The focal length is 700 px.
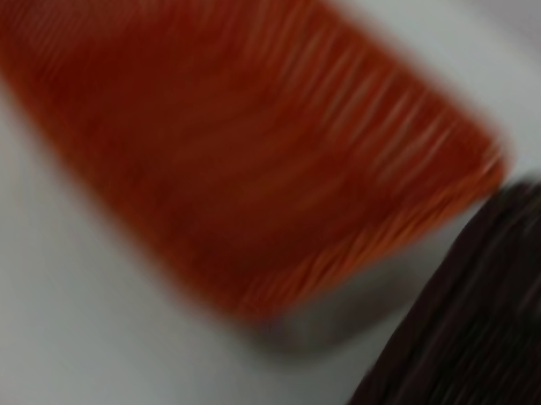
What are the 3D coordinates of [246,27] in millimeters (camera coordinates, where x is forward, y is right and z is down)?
(497, -17, -124)

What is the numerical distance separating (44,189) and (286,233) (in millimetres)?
155

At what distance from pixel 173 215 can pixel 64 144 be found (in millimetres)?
85

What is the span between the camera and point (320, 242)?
43.6 centimetres

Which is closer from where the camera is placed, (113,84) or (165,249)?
(165,249)

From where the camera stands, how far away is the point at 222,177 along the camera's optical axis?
0.455 m

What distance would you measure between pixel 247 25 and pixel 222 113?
0.219 ft

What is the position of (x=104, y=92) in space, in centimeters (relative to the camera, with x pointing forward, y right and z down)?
(48.2, -11.4, -7.5)

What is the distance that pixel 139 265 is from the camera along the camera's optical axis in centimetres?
41.8

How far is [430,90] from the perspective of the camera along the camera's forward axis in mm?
432

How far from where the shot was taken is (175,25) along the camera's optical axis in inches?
20.12

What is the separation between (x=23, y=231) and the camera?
1.390ft

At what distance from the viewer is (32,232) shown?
424 millimetres

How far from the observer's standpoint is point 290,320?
407 millimetres

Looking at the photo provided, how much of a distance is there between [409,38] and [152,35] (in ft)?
0.643

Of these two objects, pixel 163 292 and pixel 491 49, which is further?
pixel 491 49

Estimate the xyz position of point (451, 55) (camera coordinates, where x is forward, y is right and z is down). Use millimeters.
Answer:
(538, 138, -112)

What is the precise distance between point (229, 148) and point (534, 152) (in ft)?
0.700

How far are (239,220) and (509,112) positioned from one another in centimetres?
22.0

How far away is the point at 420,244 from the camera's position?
443 mm
